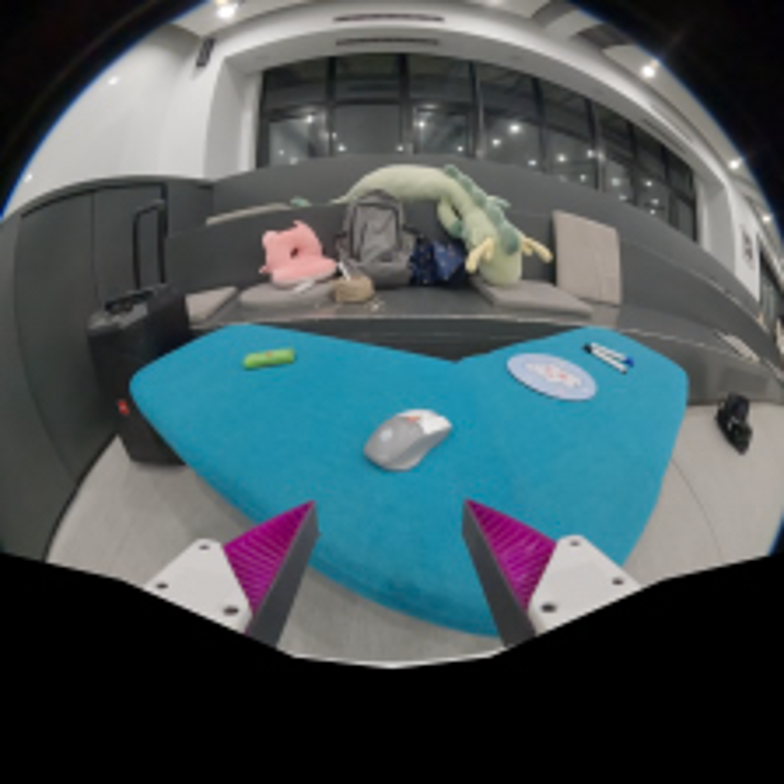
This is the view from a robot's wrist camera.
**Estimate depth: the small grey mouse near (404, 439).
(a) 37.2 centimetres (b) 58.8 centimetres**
a

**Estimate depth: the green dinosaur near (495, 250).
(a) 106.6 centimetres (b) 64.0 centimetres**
a

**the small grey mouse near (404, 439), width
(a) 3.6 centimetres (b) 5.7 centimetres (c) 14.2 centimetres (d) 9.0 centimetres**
b

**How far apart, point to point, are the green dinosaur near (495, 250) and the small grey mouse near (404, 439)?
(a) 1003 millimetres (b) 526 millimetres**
a

